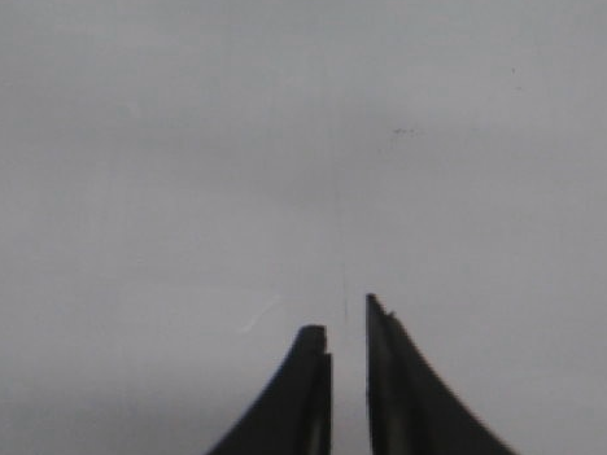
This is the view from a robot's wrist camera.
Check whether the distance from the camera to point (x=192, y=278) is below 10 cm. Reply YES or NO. NO
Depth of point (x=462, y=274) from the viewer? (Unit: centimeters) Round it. 31
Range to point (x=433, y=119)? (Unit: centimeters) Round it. 28
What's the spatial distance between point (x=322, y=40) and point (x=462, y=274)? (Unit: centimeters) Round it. 13
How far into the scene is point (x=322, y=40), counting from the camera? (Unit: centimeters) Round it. 27
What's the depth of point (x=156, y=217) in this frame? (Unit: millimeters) 312
